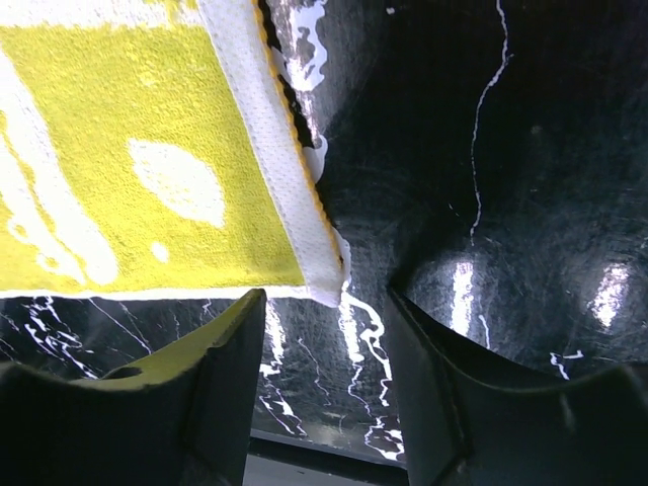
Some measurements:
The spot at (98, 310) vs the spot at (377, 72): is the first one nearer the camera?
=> No
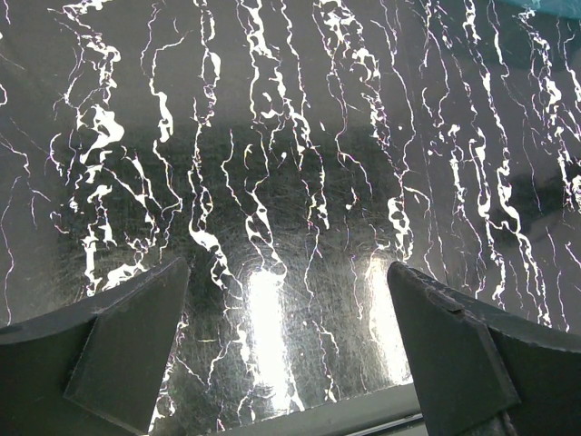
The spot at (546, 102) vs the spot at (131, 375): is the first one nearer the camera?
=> No
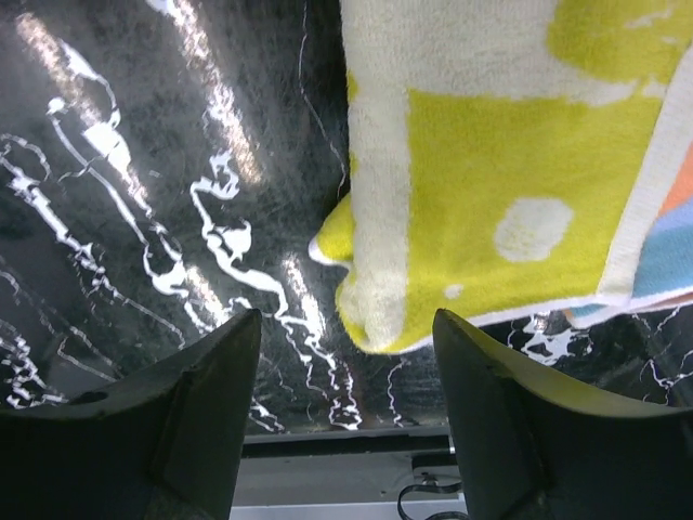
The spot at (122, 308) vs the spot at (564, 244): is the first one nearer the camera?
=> No
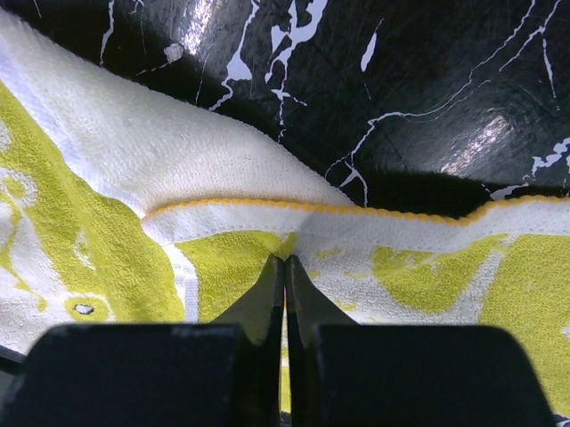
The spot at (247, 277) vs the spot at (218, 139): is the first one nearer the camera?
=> No
